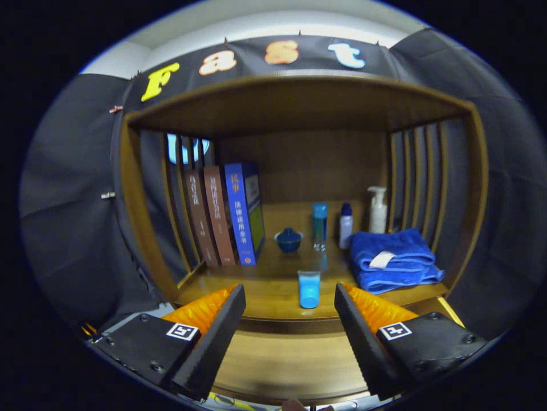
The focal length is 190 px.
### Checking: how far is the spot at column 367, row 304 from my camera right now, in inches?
3.6 inches.

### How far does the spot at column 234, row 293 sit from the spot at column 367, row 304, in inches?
3.7 inches.

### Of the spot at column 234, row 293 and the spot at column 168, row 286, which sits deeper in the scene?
The spot at column 168, row 286.

